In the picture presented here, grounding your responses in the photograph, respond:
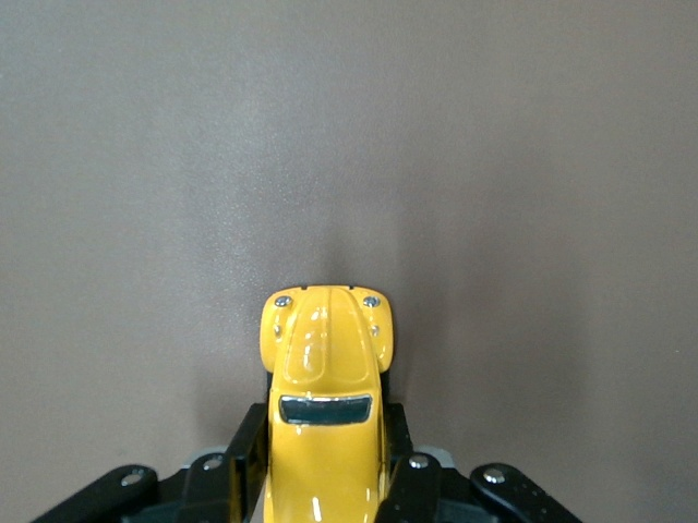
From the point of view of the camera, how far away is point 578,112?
16.0 centimetres

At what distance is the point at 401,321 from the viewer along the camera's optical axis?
161 millimetres

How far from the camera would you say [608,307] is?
0.163 m

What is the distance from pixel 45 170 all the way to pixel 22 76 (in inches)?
1.38

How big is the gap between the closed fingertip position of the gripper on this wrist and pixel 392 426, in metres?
0.035

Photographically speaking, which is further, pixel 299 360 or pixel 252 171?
pixel 252 171

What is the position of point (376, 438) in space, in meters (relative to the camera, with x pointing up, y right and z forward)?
(-0.056, 0.008, 0.136)

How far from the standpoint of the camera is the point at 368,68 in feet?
0.518

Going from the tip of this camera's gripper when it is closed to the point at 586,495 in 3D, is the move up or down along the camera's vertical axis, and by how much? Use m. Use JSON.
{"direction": "down", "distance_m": 0.028}

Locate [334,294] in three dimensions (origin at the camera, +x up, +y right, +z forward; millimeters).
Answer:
(-10, -6, 143)

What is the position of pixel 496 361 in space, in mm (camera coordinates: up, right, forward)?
(-37, 56, 162)

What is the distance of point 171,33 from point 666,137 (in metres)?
0.192

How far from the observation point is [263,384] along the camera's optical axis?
161mm

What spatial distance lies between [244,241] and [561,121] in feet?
0.422

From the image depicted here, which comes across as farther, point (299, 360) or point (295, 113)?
point (295, 113)

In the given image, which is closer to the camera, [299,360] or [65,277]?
[299,360]

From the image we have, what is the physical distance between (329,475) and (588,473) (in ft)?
0.349

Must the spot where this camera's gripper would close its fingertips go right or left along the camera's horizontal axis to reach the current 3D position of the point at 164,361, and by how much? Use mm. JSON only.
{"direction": "left", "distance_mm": 61}

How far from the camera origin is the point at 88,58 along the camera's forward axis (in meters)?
0.156

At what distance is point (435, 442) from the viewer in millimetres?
163

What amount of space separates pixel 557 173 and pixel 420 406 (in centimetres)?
10.4

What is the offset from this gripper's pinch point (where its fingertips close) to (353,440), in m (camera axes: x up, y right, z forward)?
(0.007, 0.011, -0.032)

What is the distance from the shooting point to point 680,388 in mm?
164

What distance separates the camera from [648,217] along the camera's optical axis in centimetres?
16.2

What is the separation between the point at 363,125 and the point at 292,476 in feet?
0.406
